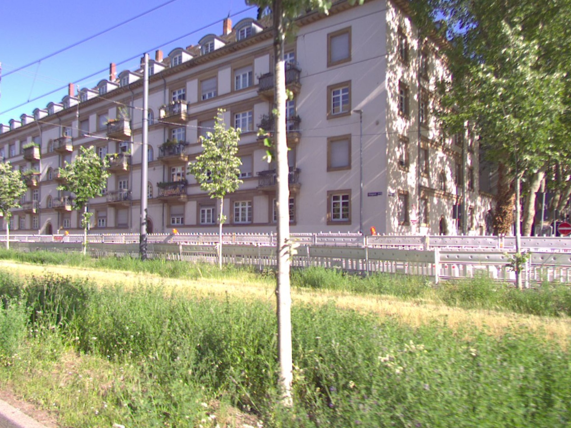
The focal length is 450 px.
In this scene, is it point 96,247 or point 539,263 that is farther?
point 96,247

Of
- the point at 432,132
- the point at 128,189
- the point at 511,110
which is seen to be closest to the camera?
the point at 511,110

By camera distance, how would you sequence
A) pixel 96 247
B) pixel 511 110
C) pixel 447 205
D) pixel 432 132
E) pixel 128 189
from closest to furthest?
pixel 511 110, pixel 96 247, pixel 432 132, pixel 447 205, pixel 128 189

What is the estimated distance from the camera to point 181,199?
34721 millimetres

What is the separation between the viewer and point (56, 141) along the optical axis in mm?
48836

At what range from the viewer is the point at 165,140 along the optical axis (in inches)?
1464

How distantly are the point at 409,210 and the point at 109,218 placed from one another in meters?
28.0

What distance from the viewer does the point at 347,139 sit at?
27029mm

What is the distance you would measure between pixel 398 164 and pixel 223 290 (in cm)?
1744

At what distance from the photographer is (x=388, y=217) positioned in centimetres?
2575

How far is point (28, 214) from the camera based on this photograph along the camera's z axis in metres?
50.8

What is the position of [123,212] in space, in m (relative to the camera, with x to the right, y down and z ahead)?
(-15.14, -0.17, 40.56)

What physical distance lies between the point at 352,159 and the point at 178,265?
12.6 meters

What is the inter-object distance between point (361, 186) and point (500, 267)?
1450cm

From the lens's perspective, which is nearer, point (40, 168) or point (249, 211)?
point (249, 211)

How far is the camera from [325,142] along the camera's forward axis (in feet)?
92.0

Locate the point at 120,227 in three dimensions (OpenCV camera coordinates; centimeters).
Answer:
(-1560, 126, 4102)

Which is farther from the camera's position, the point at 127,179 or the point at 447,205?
the point at 127,179

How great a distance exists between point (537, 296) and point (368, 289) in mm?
3676

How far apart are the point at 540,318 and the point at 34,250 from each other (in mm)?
28143

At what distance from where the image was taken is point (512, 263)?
12.2 m

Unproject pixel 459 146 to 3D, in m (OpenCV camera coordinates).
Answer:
(13.37, -5.06, 36.61)

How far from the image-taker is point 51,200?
161 feet
